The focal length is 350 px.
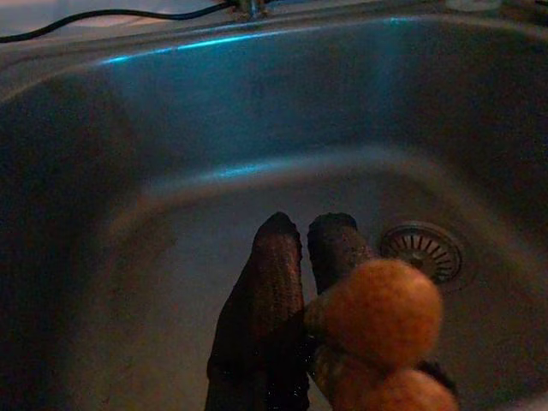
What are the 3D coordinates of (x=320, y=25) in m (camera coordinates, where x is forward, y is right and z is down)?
(0.352, 0.046, -0.185)

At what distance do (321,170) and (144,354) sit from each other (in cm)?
27.9

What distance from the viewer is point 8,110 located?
0.271 meters

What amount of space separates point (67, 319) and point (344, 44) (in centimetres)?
37.0

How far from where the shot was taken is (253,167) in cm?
42.5

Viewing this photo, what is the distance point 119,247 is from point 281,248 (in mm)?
327

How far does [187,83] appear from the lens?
35.2 cm

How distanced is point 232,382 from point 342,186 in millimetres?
379

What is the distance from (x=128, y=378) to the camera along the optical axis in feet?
0.946

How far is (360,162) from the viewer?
0.440 metres

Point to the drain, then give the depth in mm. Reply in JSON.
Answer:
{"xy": [425, 252], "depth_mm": 369}

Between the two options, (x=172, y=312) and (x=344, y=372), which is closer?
(x=344, y=372)

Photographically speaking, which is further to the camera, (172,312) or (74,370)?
(172,312)

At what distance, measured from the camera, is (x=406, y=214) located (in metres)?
0.395

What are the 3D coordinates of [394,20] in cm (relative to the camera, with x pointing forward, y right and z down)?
(35.6, 12.3, -19.2)

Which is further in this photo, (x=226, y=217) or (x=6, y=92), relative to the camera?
(x=226, y=217)

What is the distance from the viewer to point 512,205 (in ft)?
1.139

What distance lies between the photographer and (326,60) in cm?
36.8
